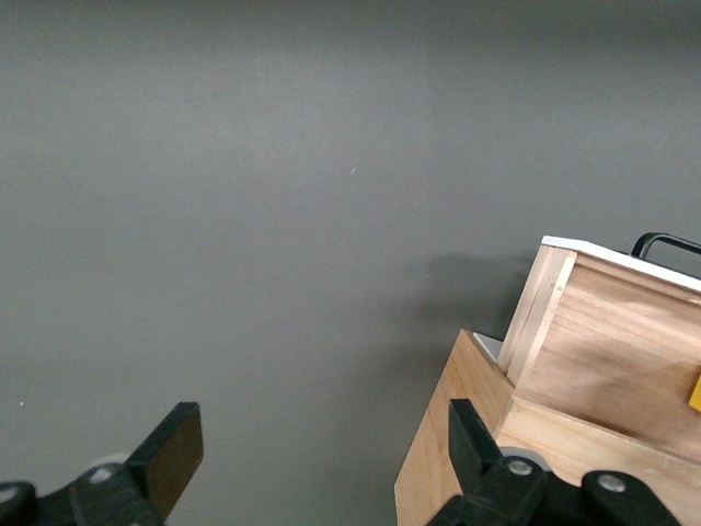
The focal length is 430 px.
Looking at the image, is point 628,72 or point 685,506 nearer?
point 685,506

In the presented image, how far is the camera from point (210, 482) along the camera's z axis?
24.70 inches

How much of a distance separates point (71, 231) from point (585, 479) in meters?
0.644

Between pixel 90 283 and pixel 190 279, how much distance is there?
14.0 centimetres

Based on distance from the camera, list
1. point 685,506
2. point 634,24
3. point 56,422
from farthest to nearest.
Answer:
point 56,422 → point 634,24 → point 685,506

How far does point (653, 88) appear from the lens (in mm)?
515

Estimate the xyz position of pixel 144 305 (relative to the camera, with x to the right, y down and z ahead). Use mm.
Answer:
(-289, 52, 581)

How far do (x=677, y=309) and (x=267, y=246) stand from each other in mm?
473

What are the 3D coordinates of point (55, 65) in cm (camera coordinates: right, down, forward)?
(-37.6, -25.5, 53.0)

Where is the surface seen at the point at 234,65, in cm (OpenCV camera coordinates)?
(-14.8, -25.1, 52.4)

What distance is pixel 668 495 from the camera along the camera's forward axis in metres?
0.379

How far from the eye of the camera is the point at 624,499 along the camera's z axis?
0.092 metres

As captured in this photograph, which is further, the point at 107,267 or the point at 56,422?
the point at 56,422

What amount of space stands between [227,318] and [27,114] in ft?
1.196

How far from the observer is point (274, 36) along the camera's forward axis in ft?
1.697

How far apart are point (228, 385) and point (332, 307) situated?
0.617 ft

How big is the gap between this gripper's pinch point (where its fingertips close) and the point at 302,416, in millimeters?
469

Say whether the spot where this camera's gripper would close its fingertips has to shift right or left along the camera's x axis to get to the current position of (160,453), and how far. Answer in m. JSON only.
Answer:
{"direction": "left", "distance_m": 0.044}

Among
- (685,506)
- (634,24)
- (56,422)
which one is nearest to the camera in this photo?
(685,506)

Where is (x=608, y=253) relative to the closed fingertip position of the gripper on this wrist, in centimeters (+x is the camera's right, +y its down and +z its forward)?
(23.2, -7.4, 20.4)

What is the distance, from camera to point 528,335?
1.342 feet

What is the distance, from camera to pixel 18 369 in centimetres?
60.4

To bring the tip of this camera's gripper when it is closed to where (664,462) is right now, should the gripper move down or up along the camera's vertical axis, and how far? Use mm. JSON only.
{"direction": "down", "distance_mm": 111}

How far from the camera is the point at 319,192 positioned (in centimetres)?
54.8

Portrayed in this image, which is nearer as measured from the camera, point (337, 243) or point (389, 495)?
point (337, 243)

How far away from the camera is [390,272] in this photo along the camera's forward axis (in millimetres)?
564
